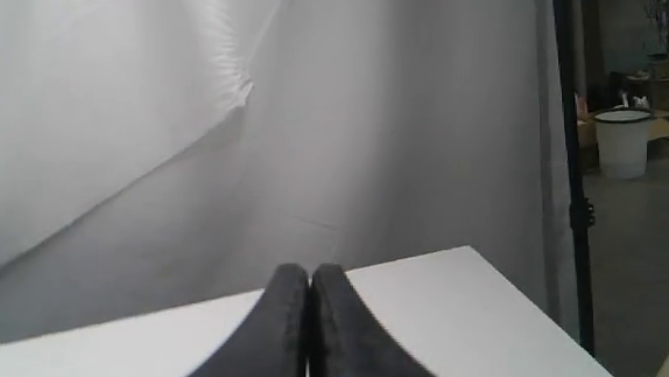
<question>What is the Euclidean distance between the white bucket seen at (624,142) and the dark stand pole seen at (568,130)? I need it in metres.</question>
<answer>1.859 metres.</answer>
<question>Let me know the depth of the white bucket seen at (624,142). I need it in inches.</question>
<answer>98.6 inches.</answer>
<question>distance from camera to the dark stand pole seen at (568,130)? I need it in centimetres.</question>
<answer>91.9 centimetres.</answer>
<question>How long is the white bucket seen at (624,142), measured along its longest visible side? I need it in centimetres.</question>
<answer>31.6 centimetres.</answer>
